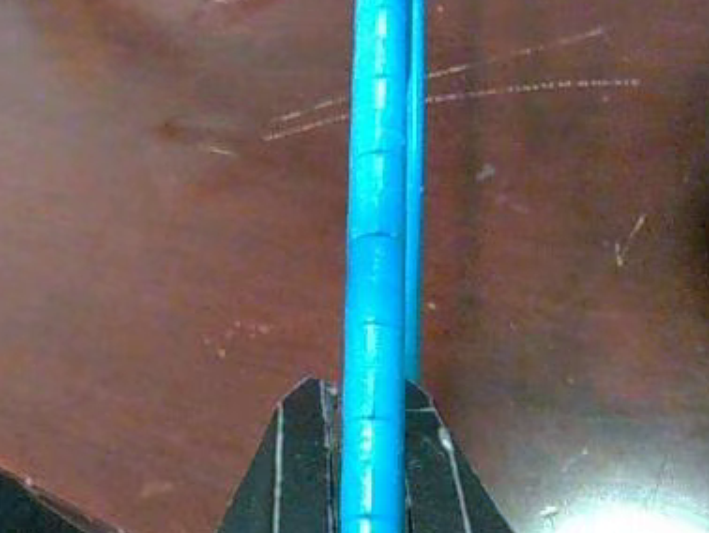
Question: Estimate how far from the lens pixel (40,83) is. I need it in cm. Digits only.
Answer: 33

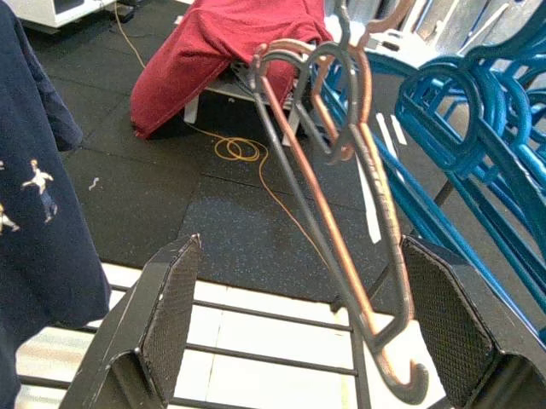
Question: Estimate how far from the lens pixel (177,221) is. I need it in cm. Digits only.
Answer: 111

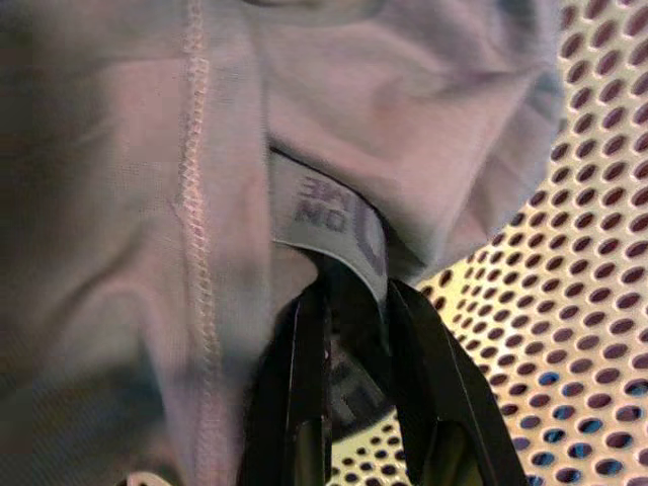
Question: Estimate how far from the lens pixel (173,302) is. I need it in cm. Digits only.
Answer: 8

